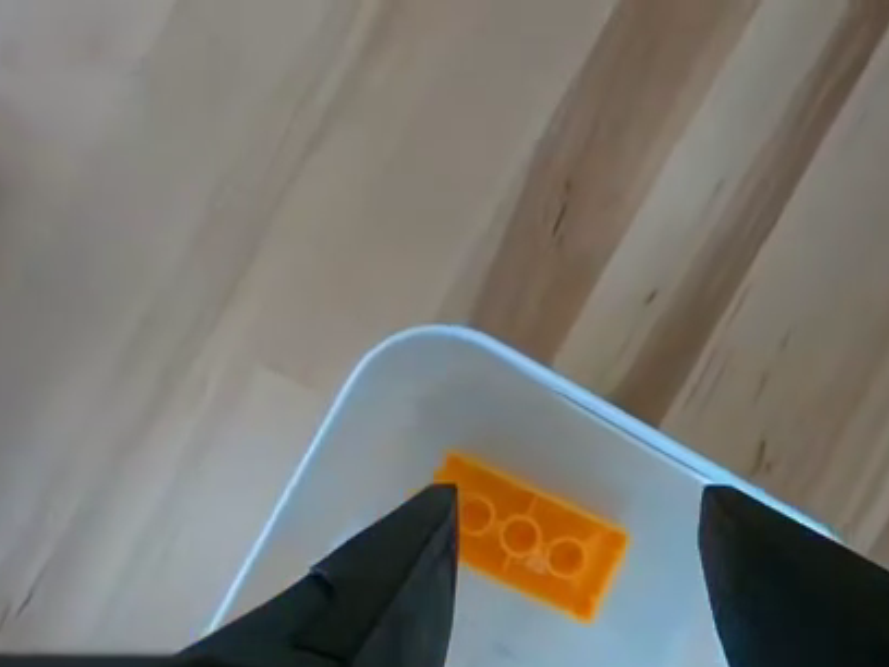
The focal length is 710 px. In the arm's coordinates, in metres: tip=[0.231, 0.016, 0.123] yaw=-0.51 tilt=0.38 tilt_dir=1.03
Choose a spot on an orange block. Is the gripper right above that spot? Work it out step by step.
Orange block: at (543, 546)
Going straight down, the gripper lands at: (551, 464)
Gap right in the picture ≈ -0.005 m
Gap up in the picture ≈ -0.024 m
Picture right, in the arm's axes = (cos(yaw), sin(yaw)) = (cos(-0.51), sin(-0.51)) = (0.873, -0.488)
Picture up, in the arm's axes = (-sin(yaw), cos(yaw)) = (0.488, 0.873)
Move = gap right · picture right + gap up · picture up = -0.005 · (0.873, -0.488) + (-0.024) · (0.488, 0.873) = (-0.016, -0.019) m
Goal = tip + move = (0.231, 0.016) + (-0.016, -0.019) = (0.215, -0.003) m
Distance to move = √((-0.016)² + (-0.019)²) = 0.025 m
Lined up (within 0.02 m)? 0.025 ≥ 0.02, so no
